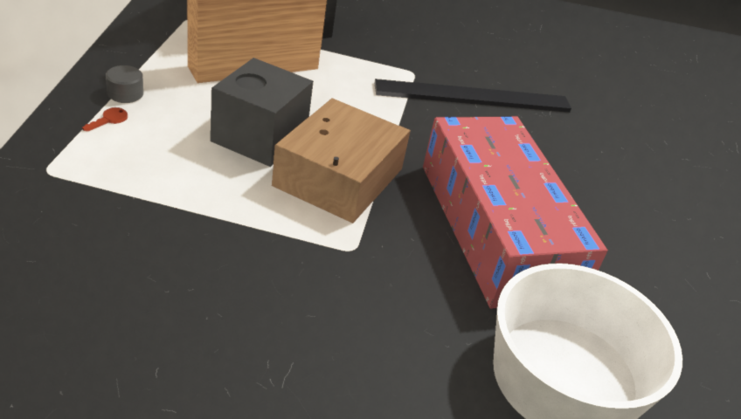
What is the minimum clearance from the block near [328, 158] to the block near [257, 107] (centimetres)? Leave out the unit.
1.5

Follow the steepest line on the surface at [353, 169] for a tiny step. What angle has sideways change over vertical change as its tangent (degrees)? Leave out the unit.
90

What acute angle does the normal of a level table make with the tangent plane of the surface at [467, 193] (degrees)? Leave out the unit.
0

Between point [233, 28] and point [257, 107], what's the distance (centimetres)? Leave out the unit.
13.2

